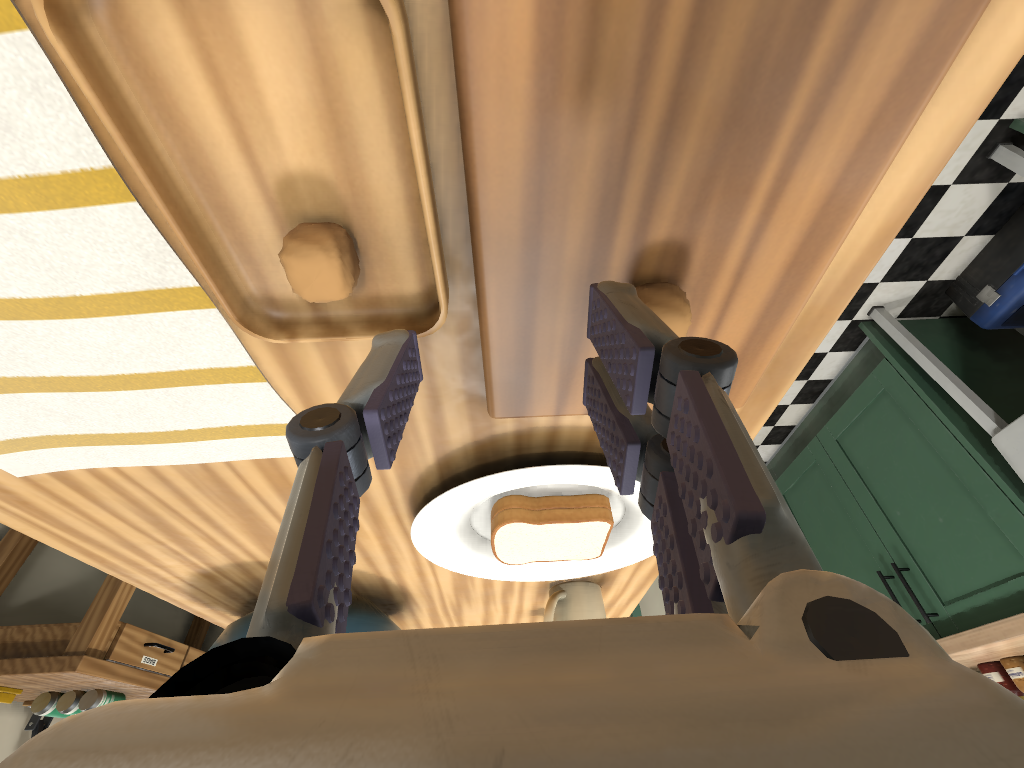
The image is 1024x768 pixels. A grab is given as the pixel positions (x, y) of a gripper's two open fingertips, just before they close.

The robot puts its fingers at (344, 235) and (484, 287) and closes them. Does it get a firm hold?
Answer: No

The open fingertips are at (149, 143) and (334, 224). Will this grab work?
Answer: No

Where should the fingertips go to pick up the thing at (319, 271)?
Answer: [[272, 249], [382, 252]]

